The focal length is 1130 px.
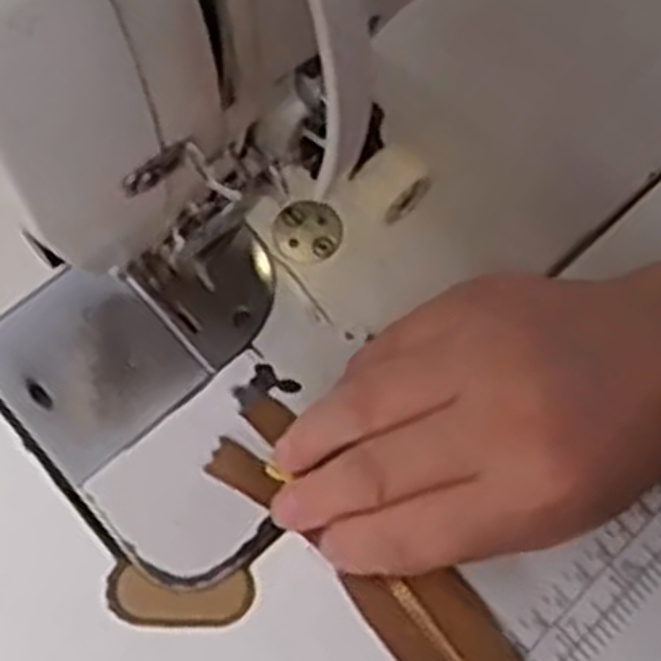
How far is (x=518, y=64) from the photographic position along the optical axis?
0.432 m

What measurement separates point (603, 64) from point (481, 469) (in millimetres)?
202

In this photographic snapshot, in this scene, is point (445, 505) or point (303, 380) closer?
point (445, 505)

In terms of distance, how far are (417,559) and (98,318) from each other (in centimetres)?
14.3

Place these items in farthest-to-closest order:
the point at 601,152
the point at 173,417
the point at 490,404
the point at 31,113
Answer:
the point at 601,152, the point at 173,417, the point at 490,404, the point at 31,113

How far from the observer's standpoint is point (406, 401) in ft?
1.062

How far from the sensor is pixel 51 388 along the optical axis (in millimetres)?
386

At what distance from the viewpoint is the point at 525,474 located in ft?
0.999

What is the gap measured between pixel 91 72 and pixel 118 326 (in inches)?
7.61

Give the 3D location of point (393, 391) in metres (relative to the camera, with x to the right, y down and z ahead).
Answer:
(0.018, 0.017, 0.326)

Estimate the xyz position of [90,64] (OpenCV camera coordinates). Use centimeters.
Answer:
(-4.4, -4.9, 20.6)

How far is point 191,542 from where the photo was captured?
37.0 centimetres

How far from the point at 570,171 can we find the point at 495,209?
0.115 ft

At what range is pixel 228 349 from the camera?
0.392 m

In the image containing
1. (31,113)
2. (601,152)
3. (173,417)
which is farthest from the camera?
(601,152)

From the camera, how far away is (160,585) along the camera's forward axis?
367mm

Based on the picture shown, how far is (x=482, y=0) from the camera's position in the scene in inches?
17.30

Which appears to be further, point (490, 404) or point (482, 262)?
point (482, 262)

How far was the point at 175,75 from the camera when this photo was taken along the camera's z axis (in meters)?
0.225

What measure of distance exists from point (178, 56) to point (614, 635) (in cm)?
23.4

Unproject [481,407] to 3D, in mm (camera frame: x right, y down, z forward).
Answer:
(41, 21, 312)

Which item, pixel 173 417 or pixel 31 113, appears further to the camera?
pixel 173 417
